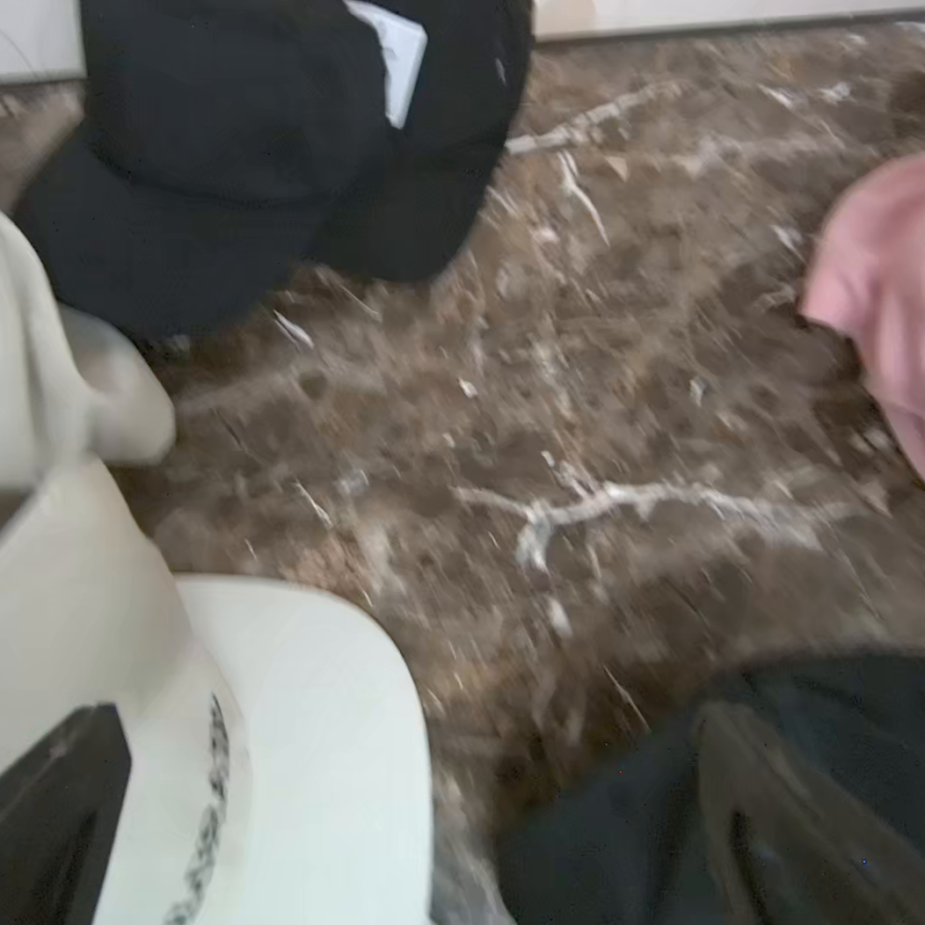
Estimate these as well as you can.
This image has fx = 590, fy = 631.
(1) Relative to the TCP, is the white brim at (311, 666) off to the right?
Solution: no
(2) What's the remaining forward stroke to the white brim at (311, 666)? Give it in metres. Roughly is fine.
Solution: 0.12 metres
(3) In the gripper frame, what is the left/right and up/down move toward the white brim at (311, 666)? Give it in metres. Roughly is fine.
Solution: left: 0.04 metres, down: 0.13 metres
